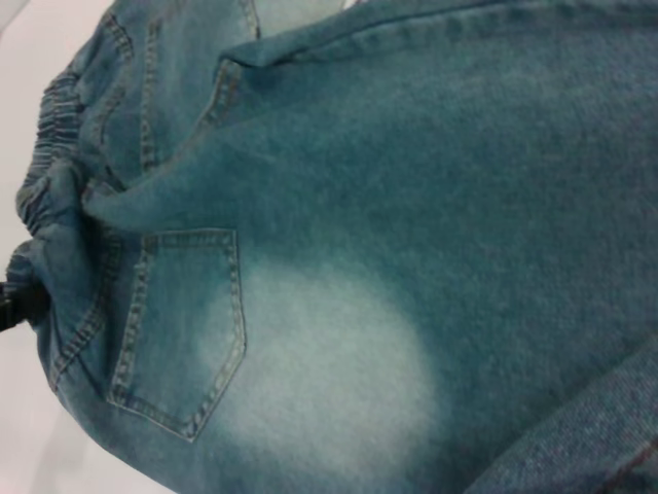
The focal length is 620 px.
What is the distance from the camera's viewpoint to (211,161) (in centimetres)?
32.7

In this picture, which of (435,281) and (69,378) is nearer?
(435,281)

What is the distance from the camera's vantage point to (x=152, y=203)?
14.58 inches

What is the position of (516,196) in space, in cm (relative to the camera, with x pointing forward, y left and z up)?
(21.8, -6.2, 1.9)

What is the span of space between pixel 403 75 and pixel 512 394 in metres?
0.131

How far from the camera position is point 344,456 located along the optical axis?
0.264 m

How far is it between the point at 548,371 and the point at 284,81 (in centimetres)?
18.1

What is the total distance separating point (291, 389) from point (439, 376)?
0.277 feet

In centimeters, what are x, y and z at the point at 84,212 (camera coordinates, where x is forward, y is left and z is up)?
(42.4, 17.2, 2.6)

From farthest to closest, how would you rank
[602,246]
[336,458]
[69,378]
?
[69,378] → [336,458] → [602,246]

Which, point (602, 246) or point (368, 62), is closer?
point (602, 246)

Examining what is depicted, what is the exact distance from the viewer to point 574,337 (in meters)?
0.199

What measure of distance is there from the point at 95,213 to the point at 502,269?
293 millimetres

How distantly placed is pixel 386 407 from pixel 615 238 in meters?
0.110

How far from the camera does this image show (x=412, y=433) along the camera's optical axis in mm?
240

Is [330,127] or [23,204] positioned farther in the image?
[23,204]

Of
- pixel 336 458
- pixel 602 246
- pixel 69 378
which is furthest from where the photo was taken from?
pixel 69 378

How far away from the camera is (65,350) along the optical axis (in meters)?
0.398

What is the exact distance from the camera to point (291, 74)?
0.298 metres

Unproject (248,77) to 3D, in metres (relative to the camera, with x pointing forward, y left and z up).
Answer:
(0.310, 0.045, 0.086)

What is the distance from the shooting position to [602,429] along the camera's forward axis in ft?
0.604

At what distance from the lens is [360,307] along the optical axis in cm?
26.6

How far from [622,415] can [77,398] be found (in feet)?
1.070
